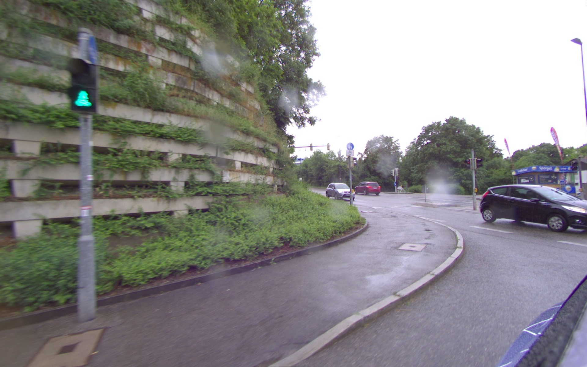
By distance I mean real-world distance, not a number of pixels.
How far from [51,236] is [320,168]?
65850 millimetres

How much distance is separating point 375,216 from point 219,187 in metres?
8.42

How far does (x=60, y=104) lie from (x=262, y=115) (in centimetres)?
746

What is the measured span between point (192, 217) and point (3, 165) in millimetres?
2967

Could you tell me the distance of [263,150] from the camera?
10204mm

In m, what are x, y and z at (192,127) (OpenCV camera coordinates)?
(-2.16, -1.13, 6.76)

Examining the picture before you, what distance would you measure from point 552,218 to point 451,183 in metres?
42.2

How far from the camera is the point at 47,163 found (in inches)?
186

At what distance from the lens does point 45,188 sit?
16.3 feet

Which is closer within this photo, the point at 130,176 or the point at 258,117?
the point at 130,176

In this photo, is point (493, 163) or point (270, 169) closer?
point (270, 169)

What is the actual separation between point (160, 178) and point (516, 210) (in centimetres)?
1184

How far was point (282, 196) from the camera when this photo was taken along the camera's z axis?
388 inches

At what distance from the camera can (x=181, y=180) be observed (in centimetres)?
645

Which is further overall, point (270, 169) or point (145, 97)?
point (270, 169)

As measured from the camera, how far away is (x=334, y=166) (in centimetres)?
5948

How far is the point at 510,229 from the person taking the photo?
9.79 meters

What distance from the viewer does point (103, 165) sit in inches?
206

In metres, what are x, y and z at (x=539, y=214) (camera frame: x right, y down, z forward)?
(8.38, 1.12, 10.17)

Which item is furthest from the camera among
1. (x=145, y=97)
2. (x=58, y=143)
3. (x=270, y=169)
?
(x=270, y=169)

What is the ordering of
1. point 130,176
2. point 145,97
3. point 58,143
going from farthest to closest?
point 145,97 > point 130,176 > point 58,143

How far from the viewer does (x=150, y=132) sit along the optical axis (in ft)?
20.1

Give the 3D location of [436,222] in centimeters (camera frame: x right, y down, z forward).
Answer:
(508, 141, 1048)
